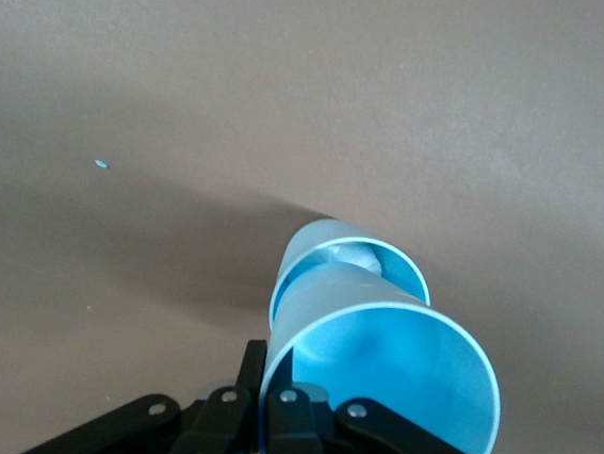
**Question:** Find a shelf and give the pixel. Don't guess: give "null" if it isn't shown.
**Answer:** null

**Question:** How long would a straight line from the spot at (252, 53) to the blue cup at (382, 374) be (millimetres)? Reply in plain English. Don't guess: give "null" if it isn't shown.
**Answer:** Straight line: 187 millimetres.

